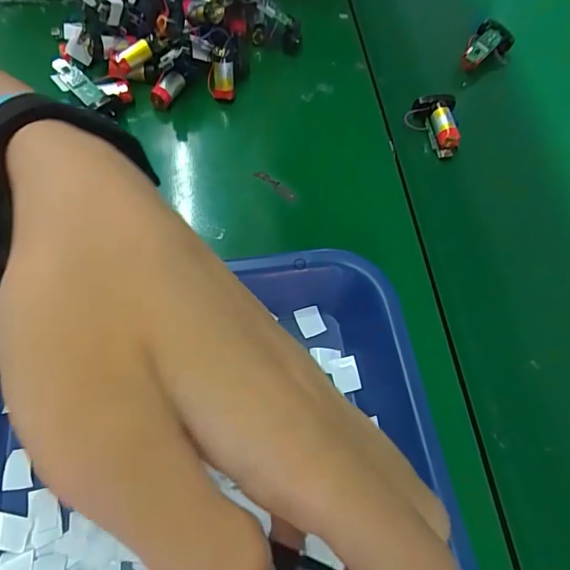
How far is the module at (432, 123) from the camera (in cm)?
35.7
